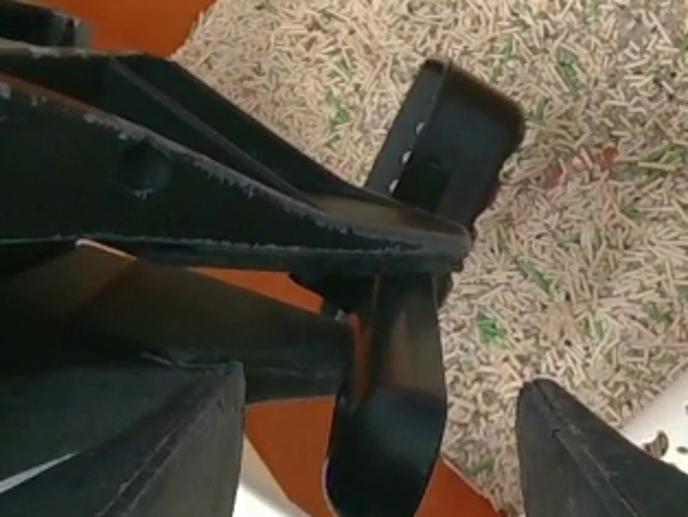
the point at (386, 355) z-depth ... 12.6 cm
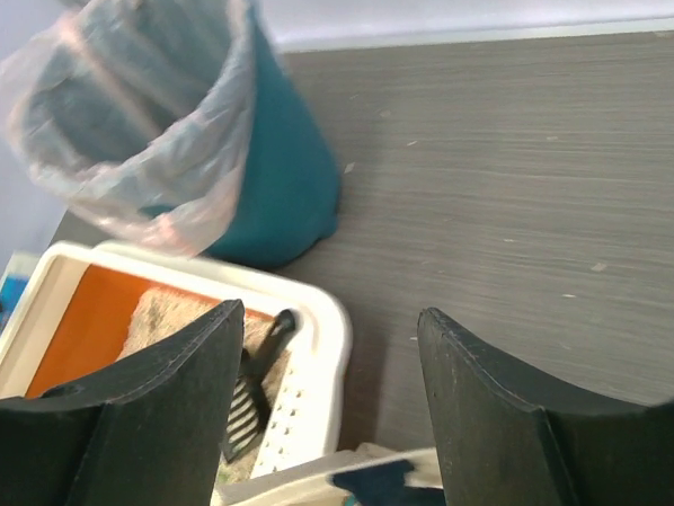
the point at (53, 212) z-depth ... 82.2 cm
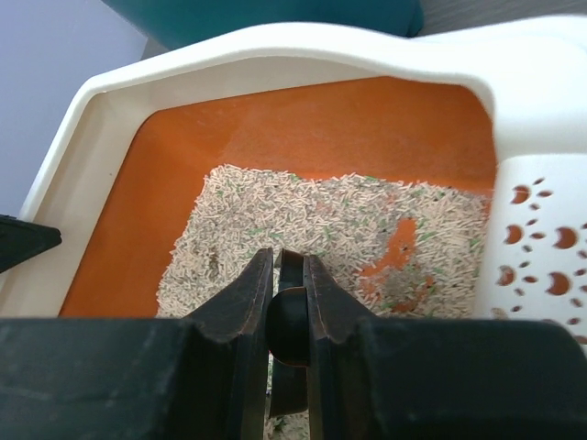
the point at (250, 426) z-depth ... 7.7 cm
